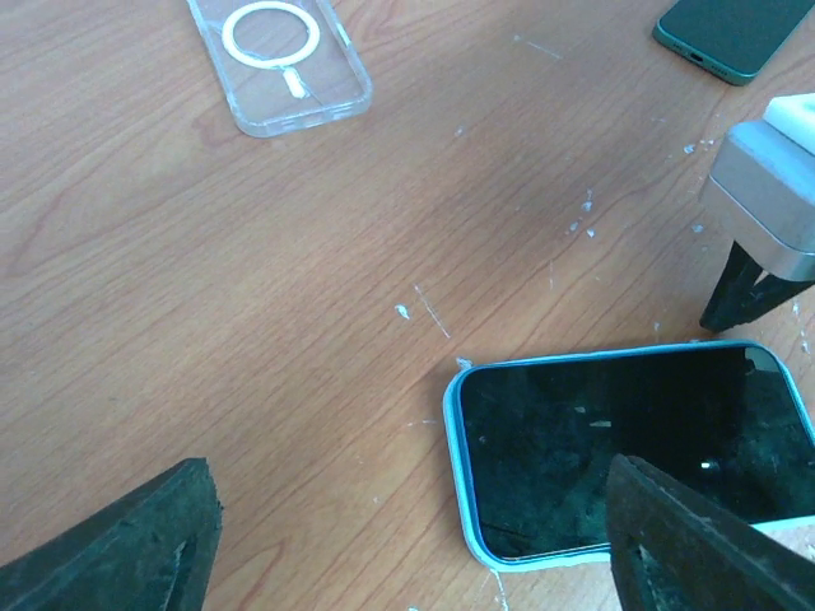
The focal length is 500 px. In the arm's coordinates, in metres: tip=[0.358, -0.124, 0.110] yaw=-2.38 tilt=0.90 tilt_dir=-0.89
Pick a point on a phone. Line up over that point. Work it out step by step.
Phone: pixel (711, 410)
Spot straight below the gripper: (384, 522)
Error right in the picture ≈ 0.133 m
Error up in the picture ≈ 0.042 m
Picture right, in the arm's axes = (cos(yaw), sin(yaw)) = (cos(-2.38), sin(-2.38)) = (-0.724, -0.690)
Picture up, in the arm's axes = (-sin(yaw), cos(yaw)) = (0.690, -0.724)
Move = error right × picture right + error up × picture up = 0.133 × (-0.724, -0.690) + 0.042 × (0.690, -0.724) = (-0.067, -0.122) m
New position = tip + move = (0.358, -0.124) + (-0.067, -0.122) = (0.291, -0.246) m
Length of the move = √((-0.067)² + (-0.122)²) = 0.139 m
Lined up already (within 0.02 m)? 0.139 ≥ 0.02, so no
